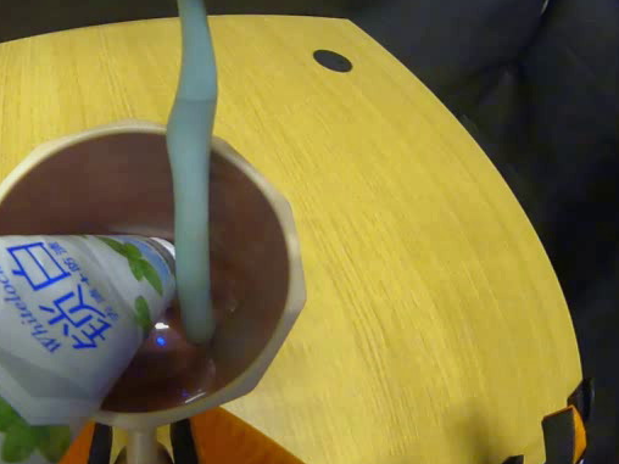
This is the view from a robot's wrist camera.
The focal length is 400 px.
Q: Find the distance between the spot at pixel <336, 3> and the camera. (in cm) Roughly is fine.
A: 54cm
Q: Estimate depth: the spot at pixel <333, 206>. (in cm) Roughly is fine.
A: 30cm
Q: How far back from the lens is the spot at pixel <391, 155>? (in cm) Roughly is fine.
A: 35cm
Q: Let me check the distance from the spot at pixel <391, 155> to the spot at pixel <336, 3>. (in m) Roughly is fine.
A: 0.39m
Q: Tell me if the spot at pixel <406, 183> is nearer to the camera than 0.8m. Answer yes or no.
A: Yes
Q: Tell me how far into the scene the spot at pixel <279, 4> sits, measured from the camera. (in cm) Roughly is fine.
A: 49cm
